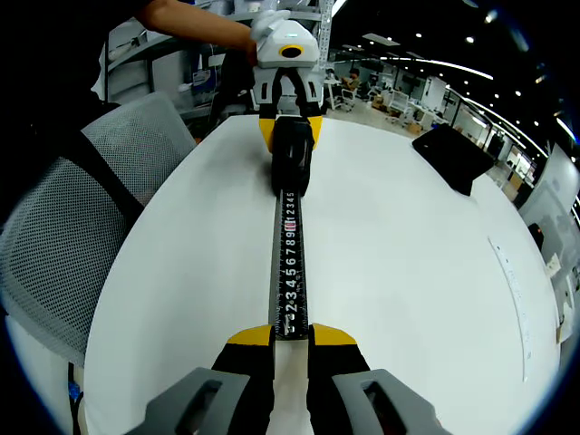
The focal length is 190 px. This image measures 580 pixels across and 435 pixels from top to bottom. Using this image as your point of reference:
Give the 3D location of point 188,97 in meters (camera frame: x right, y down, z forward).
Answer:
(-0.714, -0.918, 0.941)

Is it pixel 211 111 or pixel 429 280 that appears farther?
pixel 211 111

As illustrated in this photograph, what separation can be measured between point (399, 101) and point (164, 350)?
4254 mm

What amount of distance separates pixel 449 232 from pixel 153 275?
37.4 centimetres

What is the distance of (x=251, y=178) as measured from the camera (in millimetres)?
249

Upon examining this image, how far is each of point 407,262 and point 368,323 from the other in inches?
3.34

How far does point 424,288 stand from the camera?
156 mm

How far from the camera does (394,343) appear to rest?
0.398 ft

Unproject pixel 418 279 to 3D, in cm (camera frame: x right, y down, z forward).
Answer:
(12.9, 5.1, 16.3)

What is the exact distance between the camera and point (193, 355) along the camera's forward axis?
4.12 inches

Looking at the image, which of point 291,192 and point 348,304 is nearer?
point 348,304

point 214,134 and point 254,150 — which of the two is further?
point 214,134

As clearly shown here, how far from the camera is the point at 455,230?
22.0cm

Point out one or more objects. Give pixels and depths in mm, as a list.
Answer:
- blade (290,276): 146 mm
- case (292,154): 194 mm

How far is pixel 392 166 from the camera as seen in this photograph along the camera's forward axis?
1.059 ft

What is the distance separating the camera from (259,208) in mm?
209

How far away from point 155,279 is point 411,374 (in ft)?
0.78

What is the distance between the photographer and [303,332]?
116 millimetres
